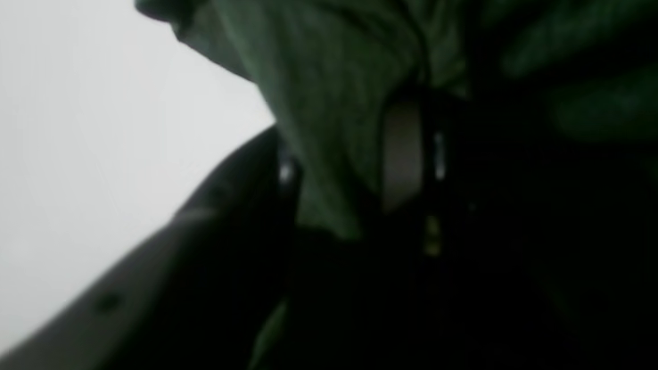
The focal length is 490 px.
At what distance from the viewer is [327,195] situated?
8.7 cm

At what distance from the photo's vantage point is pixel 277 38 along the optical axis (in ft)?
0.278

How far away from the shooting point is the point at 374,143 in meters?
0.088

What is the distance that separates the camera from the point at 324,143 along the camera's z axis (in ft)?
0.285

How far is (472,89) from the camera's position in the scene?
100mm
